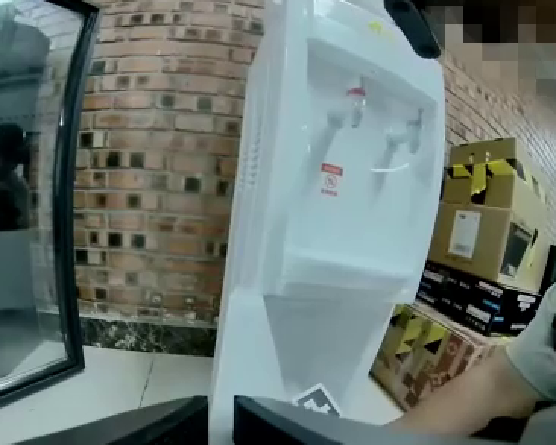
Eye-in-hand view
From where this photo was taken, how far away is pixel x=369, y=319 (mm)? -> 400 mm
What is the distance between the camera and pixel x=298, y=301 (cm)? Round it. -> 35 cm
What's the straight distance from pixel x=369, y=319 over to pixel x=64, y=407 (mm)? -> 726 mm
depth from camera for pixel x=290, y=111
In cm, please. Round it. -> 29 cm
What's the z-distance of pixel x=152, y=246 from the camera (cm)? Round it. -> 61 cm
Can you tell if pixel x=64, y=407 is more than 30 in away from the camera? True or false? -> False
